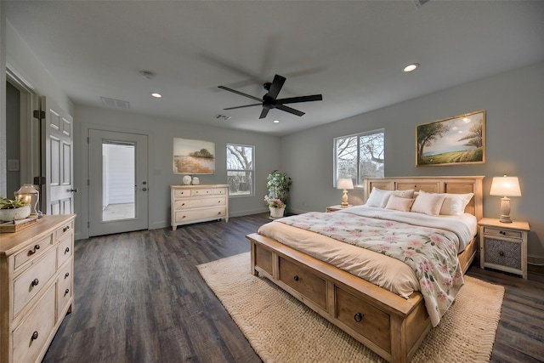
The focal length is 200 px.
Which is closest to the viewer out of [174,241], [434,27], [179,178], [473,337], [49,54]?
[473,337]

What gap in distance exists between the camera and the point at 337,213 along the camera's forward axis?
9.58 ft

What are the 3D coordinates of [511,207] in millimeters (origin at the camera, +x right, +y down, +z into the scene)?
(3212, 342, 2746)

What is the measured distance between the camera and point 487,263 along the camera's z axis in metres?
2.56

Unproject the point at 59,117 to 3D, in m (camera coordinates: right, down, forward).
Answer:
(-2.69, -0.81, 2.58)

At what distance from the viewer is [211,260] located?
114 inches

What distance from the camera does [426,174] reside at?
138 inches

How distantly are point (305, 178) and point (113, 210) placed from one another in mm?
4605

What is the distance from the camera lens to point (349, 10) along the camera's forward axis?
1.70 metres

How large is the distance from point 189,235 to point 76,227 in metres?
2.05

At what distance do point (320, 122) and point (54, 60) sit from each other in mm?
4643

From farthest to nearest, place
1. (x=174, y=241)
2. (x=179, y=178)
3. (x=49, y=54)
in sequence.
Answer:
(x=179, y=178)
(x=174, y=241)
(x=49, y=54)

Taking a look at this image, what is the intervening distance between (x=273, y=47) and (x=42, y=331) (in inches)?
115

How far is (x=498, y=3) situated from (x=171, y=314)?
3.76 m

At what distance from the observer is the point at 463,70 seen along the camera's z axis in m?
2.65

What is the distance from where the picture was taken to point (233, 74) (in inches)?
106

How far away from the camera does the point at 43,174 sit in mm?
2264

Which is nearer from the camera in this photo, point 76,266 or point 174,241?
point 76,266

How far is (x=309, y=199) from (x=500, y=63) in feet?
13.7

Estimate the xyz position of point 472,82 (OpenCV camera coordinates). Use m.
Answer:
(2.92, -1.44, 2.98)

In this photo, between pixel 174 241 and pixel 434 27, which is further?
pixel 174 241

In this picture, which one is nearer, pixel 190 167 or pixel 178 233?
pixel 178 233

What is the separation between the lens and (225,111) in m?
4.23
